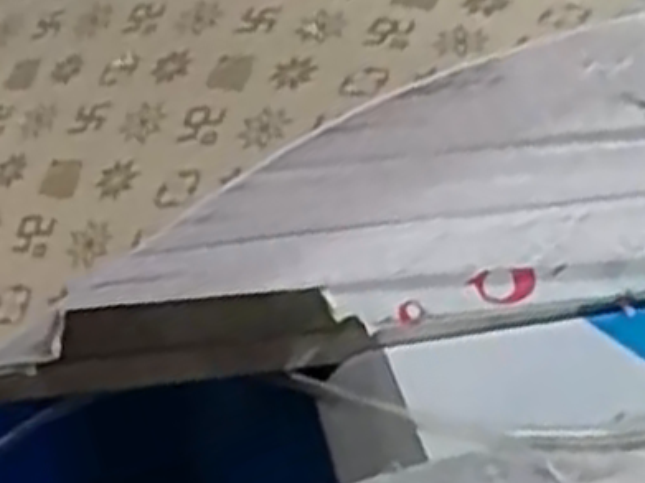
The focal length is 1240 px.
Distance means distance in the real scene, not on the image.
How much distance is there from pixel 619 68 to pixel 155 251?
24.1cm

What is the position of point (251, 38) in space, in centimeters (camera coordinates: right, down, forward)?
(-3.3, -9.3, 57.2)

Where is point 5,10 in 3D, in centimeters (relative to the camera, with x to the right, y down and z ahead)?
(-17.2, -12.5, 66.4)

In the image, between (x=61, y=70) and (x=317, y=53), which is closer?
(x=317, y=53)

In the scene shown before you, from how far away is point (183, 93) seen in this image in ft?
1.85

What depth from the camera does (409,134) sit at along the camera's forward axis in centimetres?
59.0

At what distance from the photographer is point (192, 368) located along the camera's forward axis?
641mm

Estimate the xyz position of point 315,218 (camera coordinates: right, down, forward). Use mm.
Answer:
(-4, -11, 595)

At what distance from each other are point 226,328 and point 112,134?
0.12m

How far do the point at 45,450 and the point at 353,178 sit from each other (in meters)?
0.46

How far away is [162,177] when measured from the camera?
541 mm

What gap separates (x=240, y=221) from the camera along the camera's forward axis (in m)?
0.58

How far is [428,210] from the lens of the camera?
2.009ft

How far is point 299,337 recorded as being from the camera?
636mm

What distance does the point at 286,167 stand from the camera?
573mm

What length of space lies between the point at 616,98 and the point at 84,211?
0.26 meters

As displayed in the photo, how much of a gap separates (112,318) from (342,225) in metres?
0.12

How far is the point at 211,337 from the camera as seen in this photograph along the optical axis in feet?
2.04

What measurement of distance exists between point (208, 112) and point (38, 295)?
0.11 metres
